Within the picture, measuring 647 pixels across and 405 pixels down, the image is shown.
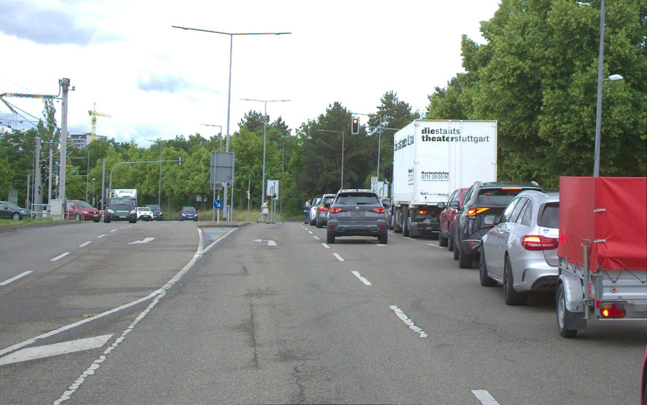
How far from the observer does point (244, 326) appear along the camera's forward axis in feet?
40.0

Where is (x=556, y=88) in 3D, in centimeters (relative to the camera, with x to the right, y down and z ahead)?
(872, -404, 4275)

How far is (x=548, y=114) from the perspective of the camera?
43133mm

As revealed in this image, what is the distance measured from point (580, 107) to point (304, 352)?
34.2 metres

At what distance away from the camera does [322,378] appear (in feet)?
30.0

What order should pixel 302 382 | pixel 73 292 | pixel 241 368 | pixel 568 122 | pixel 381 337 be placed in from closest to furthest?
1. pixel 302 382
2. pixel 241 368
3. pixel 381 337
4. pixel 73 292
5. pixel 568 122

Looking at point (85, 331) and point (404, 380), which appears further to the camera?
point (85, 331)

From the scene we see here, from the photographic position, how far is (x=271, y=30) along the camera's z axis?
6900cm

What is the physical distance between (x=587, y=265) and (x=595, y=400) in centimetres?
332

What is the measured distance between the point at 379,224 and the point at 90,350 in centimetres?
2141

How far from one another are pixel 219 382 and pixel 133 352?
1795 mm

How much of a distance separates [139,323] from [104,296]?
3.00m

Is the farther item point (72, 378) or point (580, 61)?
point (580, 61)

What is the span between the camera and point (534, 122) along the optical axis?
4535 centimetres

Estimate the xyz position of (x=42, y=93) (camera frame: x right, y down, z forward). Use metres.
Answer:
(-15.76, -5.90, 65.31)

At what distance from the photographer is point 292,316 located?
13265mm

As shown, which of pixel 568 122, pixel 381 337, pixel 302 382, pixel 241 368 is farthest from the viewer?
pixel 568 122

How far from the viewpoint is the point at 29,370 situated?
30.5ft

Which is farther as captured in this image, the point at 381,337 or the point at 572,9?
the point at 572,9

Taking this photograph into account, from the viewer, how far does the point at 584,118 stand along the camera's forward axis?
42612 millimetres

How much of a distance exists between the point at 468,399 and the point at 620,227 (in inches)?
120

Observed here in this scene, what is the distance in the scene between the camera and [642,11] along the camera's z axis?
1698 inches

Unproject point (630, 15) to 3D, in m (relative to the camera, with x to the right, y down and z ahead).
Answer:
(11.60, -6.80, 43.29)
